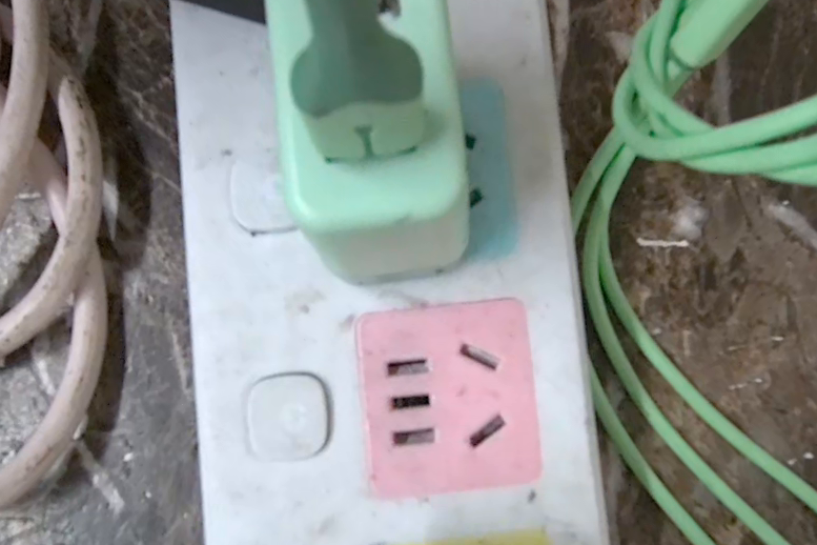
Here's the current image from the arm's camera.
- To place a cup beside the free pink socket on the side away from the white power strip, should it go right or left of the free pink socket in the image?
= right
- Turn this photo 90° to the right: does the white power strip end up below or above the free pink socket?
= above
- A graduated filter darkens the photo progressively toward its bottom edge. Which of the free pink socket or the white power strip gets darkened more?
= the white power strip
